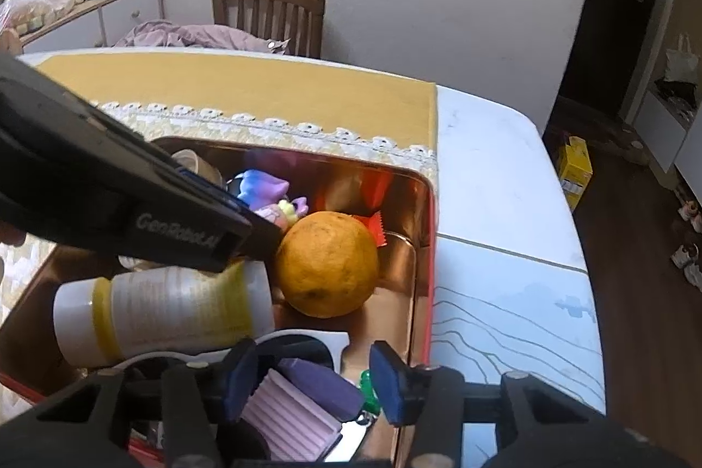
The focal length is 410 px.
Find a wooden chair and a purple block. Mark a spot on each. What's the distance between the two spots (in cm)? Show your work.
Wooden chair: at (269, 12), depth ≈ 102.1 cm
Purple block: at (323, 386), depth ≈ 16.4 cm
Offset in the image plane ≈ 77.1 cm
Depth offset = 102.1 - 16.4 = 85.7 cm
Distance = √(offset in the image plane² + depth offset²) = √(77.1² + 85.7²) = 115.3 cm
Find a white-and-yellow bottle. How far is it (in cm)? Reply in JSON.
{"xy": [161, 307], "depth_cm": 17.1}
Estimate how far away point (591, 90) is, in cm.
213.3
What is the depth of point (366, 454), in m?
0.17
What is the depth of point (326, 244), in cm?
19.0
